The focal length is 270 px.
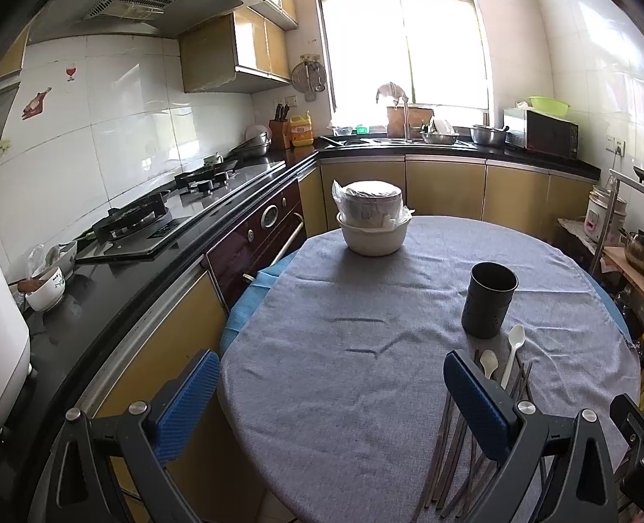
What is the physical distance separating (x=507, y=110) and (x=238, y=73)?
1.62 m

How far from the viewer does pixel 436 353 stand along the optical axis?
358 mm

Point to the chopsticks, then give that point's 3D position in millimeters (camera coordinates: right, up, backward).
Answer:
(455, 454), at (155, -223, -217)

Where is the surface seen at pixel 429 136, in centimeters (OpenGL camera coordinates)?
(59.8, 71.7, -128.6)

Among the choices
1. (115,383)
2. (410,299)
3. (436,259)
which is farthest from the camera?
(436,259)

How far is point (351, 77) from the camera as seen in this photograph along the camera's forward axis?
1504mm

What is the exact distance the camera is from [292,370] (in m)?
0.37

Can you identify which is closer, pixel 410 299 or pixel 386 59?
pixel 410 299

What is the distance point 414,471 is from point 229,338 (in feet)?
1.22

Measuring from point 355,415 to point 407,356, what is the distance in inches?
4.88

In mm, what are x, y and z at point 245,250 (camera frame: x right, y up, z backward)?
(-180, 28, -607)

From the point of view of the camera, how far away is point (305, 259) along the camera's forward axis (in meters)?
0.65

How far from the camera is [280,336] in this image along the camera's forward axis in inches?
17.18

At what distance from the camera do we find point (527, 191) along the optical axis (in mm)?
1053

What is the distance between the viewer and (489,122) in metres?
1.41

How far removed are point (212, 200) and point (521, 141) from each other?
1633 millimetres

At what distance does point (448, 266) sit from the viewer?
550mm

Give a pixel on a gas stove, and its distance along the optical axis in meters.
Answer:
[158, 222], 0.543 meters

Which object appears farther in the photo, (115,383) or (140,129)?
(140,129)
